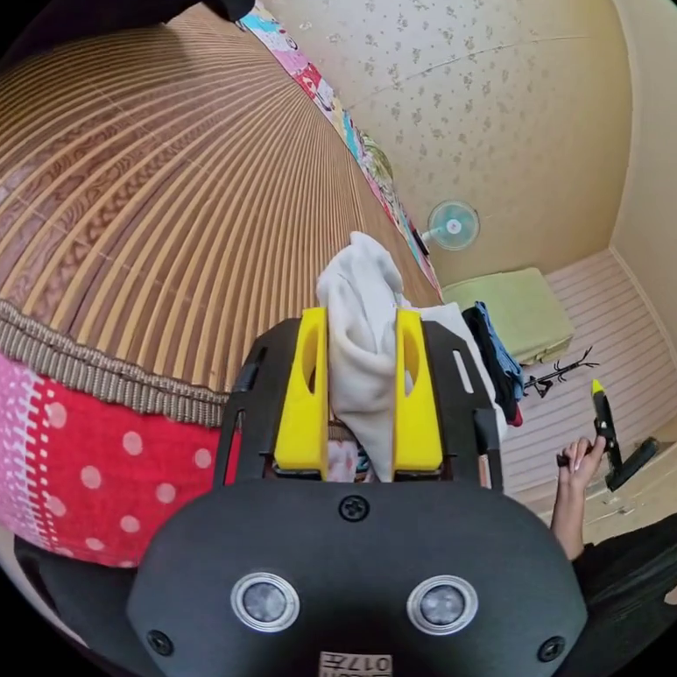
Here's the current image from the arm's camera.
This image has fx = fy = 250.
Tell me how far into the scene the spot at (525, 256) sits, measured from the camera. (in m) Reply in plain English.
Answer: 2.27 metres, roughly.
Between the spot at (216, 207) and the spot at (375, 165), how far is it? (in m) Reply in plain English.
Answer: Roughly 1.41 metres in a straight line.
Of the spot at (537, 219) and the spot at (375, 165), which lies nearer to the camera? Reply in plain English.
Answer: It's the spot at (375, 165).
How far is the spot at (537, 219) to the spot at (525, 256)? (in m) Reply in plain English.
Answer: About 0.54 metres, straight-line.
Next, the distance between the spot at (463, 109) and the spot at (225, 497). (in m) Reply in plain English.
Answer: Roughly 2.08 metres in a straight line.
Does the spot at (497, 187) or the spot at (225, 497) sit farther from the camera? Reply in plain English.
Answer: The spot at (497, 187).
